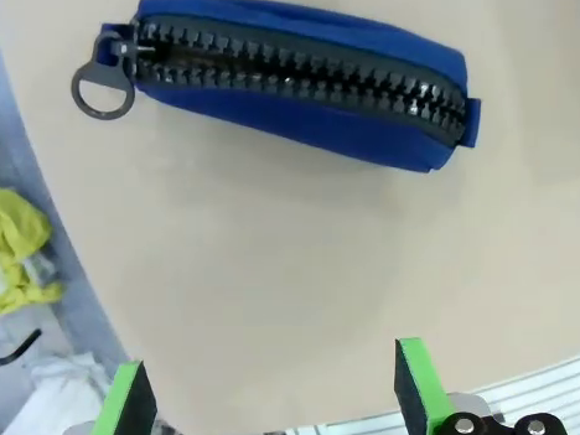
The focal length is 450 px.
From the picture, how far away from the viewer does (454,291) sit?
14.09 inches

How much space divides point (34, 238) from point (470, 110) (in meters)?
1.341

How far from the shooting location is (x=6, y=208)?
1183 millimetres

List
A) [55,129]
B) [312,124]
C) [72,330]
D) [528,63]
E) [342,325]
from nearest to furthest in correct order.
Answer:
[312,124] → [528,63] → [55,129] → [342,325] → [72,330]

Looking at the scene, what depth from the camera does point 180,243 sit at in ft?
1.168

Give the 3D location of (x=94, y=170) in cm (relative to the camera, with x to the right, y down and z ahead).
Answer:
(-15.7, -3.9, 33.9)

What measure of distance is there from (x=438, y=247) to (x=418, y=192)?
4.9 centimetres

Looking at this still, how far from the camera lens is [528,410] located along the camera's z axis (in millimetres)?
566

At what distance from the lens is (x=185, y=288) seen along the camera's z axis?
370 millimetres

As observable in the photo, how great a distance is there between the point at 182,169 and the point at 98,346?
1411mm

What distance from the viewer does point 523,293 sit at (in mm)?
355

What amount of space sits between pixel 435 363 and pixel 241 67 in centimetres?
30.9

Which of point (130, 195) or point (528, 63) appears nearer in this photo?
point (528, 63)

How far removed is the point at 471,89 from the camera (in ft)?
0.999

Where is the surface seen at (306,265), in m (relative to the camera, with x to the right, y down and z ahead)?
(0.014, 0.038, 0.357)

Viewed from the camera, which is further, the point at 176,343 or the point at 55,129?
the point at 176,343

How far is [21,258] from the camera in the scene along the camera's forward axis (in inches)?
47.48

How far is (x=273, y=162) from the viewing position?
1.083 feet

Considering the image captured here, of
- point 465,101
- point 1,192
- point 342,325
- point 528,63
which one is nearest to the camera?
point 465,101

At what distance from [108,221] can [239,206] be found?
0.372 feet

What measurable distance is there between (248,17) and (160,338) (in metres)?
0.293

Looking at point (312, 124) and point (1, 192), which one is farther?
point (1, 192)

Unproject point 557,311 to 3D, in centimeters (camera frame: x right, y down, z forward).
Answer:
(24.8, 8.4, 35.9)
